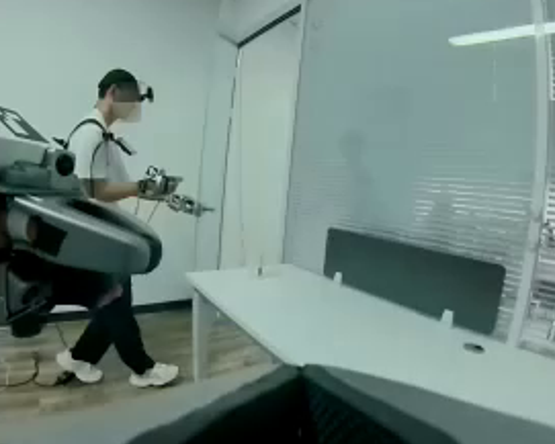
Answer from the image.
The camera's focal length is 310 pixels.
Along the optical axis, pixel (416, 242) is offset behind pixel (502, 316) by 0.28 meters.
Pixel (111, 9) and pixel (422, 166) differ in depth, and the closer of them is pixel (422, 166).
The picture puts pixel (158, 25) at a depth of 2.12 meters.
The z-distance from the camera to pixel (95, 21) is 1.89 meters.
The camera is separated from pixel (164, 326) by 2.35 meters.
